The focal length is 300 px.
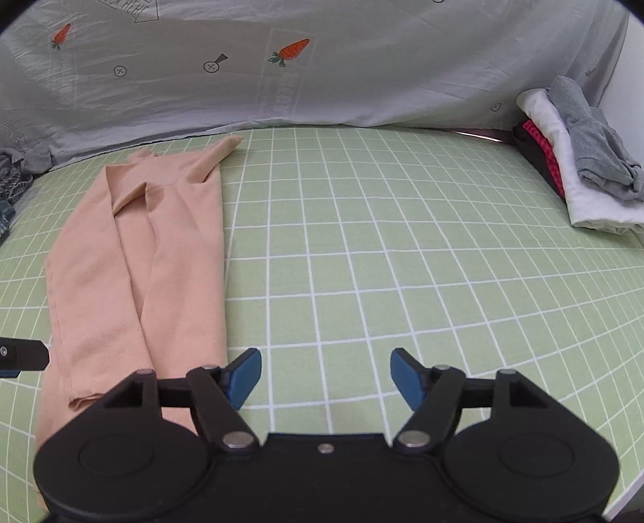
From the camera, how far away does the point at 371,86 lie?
0.461m

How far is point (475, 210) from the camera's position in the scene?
0.362 metres

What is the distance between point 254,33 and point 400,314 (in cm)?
47.2

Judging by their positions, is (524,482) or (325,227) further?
(325,227)

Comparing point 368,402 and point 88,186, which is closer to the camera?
point 368,402

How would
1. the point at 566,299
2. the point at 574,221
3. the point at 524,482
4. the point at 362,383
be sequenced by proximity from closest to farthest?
1. the point at 524,482
2. the point at 362,383
3. the point at 566,299
4. the point at 574,221

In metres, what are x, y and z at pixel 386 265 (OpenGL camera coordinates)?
(0.055, 0.012, -0.283)

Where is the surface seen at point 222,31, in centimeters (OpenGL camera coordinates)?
(-17.1, 39.8, -33.6)

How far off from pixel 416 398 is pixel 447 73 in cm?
57.3

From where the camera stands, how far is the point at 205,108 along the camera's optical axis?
46.2 centimetres

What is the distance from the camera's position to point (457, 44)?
37.6 centimetres

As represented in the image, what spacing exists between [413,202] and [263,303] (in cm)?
22.8

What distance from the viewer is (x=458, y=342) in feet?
0.757

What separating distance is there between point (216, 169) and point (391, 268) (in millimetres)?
263

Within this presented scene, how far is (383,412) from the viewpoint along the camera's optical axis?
191mm

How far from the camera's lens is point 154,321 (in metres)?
0.218

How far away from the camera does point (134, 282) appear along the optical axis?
0.797 feet

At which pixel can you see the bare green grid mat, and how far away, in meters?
(403,262), 0.286 meters
